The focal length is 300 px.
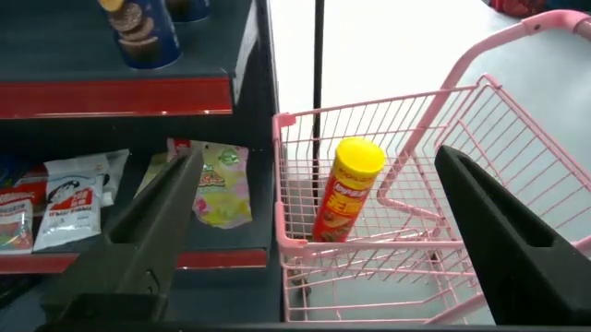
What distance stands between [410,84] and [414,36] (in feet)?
2.205

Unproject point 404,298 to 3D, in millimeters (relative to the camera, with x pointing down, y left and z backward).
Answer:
(460, -378, -1061)

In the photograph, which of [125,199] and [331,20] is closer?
[125,199]

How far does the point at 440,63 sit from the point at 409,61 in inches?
8.68

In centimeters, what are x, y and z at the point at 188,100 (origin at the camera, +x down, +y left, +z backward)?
(-7.5, 12.1, -35.0)

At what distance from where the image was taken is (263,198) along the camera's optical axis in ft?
2.444

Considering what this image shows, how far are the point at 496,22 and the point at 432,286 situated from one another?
8.617 feet

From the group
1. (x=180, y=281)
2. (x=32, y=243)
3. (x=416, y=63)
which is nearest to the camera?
(x=32, y=243)

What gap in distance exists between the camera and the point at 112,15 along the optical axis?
30.5 centimetres

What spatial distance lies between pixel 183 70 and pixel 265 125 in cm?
44.2

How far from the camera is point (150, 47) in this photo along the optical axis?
0.331 metres

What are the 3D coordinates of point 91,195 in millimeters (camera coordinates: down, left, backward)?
(68, 471, -711)

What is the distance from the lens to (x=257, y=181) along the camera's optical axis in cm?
77.5

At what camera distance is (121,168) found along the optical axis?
80.6cm

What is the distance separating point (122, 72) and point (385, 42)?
7.990 ft

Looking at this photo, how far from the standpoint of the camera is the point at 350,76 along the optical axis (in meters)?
2.168

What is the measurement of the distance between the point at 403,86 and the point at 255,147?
157.6 centimetres

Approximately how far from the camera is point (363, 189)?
16.75 inches

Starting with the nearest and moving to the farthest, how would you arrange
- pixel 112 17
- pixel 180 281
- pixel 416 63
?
pixel 112 17
pixel 180 281
pixel 416 63

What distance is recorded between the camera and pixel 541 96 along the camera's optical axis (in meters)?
1.986

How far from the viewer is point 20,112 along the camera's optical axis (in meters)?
0.357
